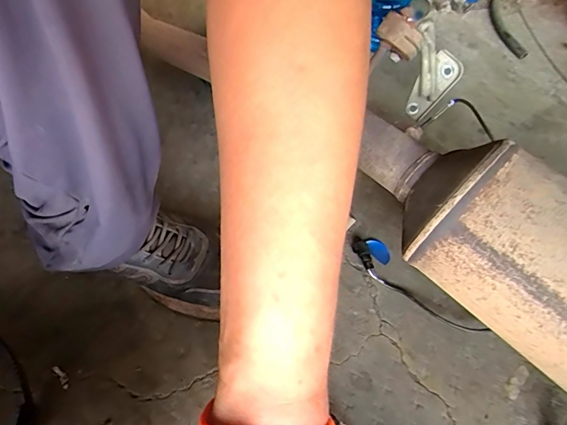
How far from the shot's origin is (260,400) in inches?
6.30

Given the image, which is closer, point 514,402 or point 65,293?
point 514,402

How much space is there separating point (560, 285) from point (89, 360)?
454 millimetres

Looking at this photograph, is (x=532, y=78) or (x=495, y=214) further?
(x=532, y=78)

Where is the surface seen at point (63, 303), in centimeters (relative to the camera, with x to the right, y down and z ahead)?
(-26.9, 11.1, 47.7)

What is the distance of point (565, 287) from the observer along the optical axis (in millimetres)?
324

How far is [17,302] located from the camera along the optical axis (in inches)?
18.44

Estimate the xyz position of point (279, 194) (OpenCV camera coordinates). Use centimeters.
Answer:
(-0.2, -0.8, 17.3)

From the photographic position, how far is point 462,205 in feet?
1.140

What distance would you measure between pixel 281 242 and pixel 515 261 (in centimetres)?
25.0

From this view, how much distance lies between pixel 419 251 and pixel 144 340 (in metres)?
0.311

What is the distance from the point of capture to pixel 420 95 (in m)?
0.552

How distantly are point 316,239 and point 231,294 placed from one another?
46 mm

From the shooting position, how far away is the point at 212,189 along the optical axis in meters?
0.575

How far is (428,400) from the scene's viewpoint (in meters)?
0.423

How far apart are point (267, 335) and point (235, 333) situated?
0.058ft

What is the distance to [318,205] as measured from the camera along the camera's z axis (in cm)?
17.5

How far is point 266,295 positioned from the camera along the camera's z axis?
0.168m

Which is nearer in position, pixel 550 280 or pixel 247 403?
pixel 247 403

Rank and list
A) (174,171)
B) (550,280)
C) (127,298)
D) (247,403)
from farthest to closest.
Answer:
(174,171), (127,298), (550,280), (247,403)

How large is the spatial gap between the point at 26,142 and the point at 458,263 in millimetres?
342

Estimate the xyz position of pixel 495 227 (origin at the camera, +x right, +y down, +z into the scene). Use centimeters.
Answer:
(17.1, 1.2, 33.9)

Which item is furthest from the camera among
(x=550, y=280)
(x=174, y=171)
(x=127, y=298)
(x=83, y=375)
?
(x=174, y=171)
